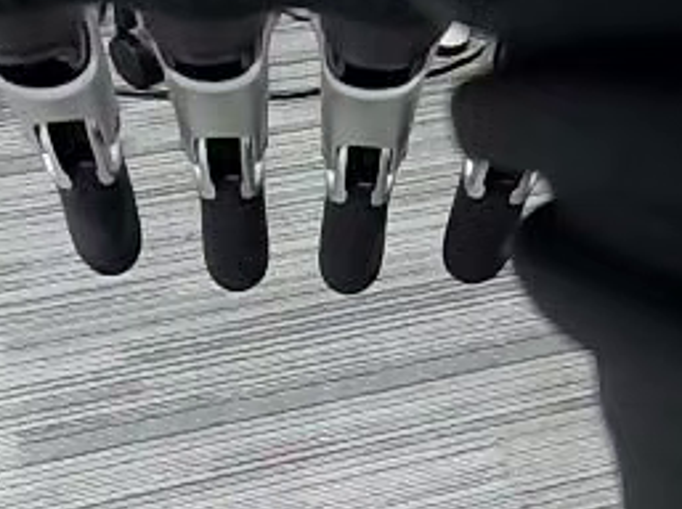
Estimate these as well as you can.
What's the distance to the point at (614, 338) from the camera position? Roughly is fine. Reply in plain English.

From the lens, the point at (614, 338) is about 7 cm away.

Work out how far the point at (261, 112) is from the camera's viewpoint. Roughly is fine. Reply in plain English.

The point at (261, 112) is at a depth of 16 cm.

Of the point at (540, 491) and the point at (378, 200), which is a longer way from the camera? Reply in plain English.

Between the point at (378, 200) and the point at (540, 491), the one that lies farther from the camera is the point at (540, 491).

From the camera, how far is the point at (17, 467)? Roughly is fine. Reply in plain English.

In this image, the depth of the point at (17, 467) is roughly 61 cm.

What depth does the camera see the point at (325, 298) at? Roughly is fine. Reply in plain English.

The camera is separated from the point at (325, 298) by 73 cm.

How far is the point at (67, 465) from where the picture was taken? Roughly is fine. Reply in plain English.

Measured from the camera, the point at (67, 465) is 61 cm away.

